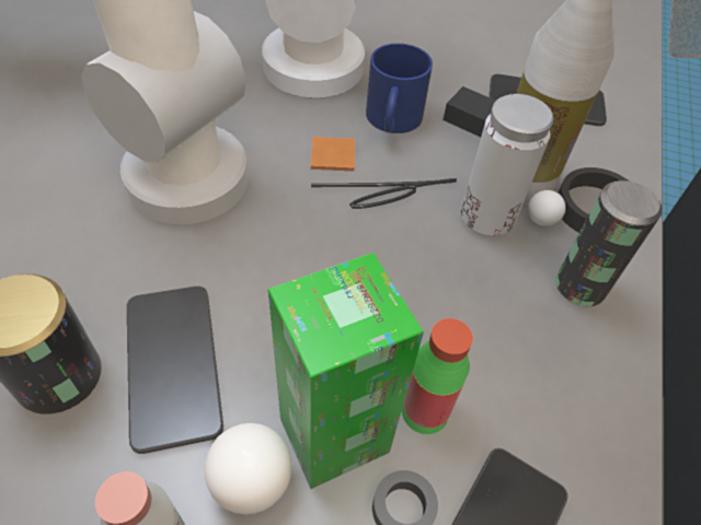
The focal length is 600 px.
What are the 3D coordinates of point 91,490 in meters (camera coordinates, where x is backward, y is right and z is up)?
(-0.483, -0.207, -0.182)

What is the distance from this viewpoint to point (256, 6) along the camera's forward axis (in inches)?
37.00

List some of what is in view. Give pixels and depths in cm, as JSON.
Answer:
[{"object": "mug", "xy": [398, 89], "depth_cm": 71.3}, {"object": "can", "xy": [44, 347], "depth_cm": 44.9}, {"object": "ball", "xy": [248, 468], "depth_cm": 43.6}, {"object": "jar", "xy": [506, 163], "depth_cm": 58.3}]

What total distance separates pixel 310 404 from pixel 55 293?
0.772 ft

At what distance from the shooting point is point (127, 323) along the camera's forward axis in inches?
22.46

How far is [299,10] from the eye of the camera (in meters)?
0.72

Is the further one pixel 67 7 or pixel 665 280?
pixel 665 280

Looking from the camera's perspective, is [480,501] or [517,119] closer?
[480,501]

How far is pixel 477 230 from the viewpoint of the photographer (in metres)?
0.67

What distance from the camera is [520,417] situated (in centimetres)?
54.1

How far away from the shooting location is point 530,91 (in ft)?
1.97

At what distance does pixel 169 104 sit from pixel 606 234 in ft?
1.33

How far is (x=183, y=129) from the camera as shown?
56.7cm

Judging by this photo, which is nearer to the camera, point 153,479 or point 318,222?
point 153,479

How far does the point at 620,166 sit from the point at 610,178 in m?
0.06

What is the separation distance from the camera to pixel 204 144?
0.62 m

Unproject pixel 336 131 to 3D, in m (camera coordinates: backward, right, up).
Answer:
(-0.767, -0.017, 0.166)

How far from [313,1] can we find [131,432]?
0.51 metres
